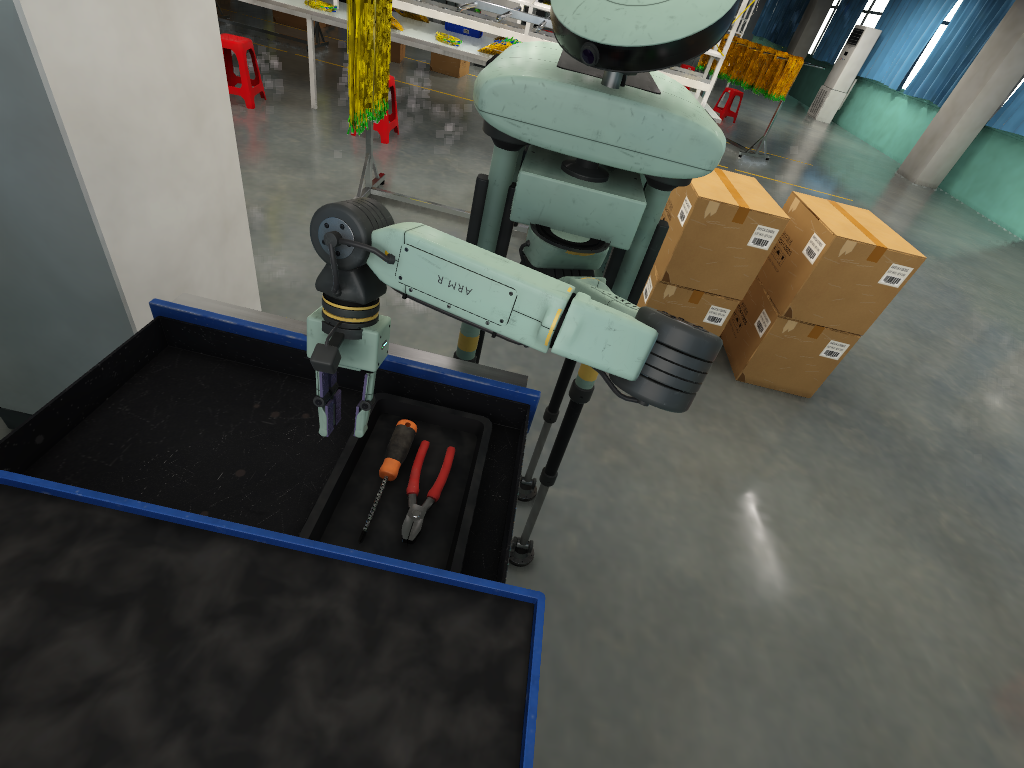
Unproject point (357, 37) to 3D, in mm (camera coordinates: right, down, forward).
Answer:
(-842, -1889, 2694)

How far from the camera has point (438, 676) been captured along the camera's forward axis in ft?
1.443

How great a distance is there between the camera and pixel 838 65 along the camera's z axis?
10.902 metres

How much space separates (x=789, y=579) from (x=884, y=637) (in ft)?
1.062

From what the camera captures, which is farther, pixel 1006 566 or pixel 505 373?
pixel 1006 566

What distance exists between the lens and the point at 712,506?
1942 millimetres

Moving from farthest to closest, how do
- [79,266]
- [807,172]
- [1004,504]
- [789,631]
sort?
[807,172]
[1004,504]
[789,631]
[79,266]

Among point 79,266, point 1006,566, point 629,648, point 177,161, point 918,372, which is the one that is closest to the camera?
point 79,266

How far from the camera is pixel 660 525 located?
5.975ft

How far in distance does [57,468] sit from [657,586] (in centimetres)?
156.3

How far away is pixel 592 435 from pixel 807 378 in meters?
1.309

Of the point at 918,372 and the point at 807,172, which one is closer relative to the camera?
the point at 918,372

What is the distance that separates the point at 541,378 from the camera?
7.601 feet

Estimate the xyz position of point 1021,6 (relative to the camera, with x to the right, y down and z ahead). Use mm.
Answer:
(6973, -5167, 6765)

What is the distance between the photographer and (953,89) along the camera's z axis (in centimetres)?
811.9

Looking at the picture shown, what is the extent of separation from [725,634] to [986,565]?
1.336 m

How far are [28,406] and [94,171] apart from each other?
91.4cm

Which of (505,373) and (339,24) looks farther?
(339,24)

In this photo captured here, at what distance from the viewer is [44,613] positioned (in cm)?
41.5

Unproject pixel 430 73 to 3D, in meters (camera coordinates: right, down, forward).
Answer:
(-1.103, -4.203, 6.690)

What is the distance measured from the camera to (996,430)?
2806mm

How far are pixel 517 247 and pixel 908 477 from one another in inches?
97.27

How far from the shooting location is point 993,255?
5.642m
